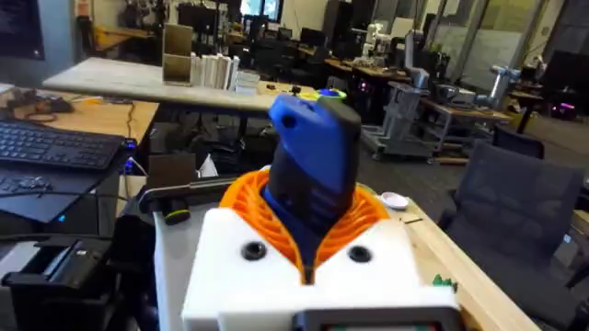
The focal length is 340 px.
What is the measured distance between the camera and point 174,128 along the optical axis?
103.79 inches

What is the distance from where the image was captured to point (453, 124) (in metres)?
3.82

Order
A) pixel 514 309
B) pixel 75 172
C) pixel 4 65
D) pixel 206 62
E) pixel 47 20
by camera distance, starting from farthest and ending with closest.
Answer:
pixel 47 20 > pixel 4 65 > pixel 206 62 > pixel 75 172 > pixel 514 309

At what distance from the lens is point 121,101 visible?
1.51 meters

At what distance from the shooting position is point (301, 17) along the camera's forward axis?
5527 millimetres

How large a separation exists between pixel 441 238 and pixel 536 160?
89.6 centimetres

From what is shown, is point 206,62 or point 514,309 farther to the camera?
point 206,62

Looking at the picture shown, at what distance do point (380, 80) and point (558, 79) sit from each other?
316.9cm

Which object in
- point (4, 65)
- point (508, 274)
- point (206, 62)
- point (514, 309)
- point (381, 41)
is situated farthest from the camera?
point (381, 41)

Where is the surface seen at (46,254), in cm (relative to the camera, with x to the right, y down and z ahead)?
(-24.3, 9.0, 32.4)

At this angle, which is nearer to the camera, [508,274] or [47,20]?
[508,274]

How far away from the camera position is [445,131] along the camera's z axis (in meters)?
3.63

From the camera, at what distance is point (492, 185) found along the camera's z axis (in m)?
1.44

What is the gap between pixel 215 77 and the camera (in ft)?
6.64

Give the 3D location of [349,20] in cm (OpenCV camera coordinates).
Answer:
(82.4, -228.7, 548.7)

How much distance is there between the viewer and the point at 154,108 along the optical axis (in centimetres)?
150.1

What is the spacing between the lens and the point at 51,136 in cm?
89.3

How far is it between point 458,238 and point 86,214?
1.33 metres

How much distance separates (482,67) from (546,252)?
178.99 inches

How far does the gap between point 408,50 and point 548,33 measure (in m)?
3.02

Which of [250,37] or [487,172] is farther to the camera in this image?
[250,37]

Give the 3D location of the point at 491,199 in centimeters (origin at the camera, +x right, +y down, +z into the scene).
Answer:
(82.1, 16.4, 143.1)

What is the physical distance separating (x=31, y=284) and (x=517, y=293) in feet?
4.51
